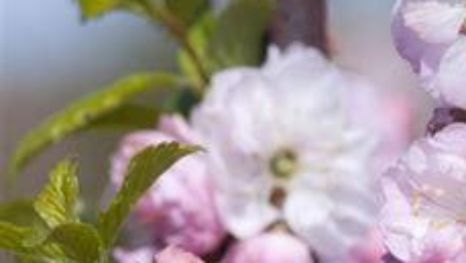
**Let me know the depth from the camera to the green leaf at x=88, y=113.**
583 mm

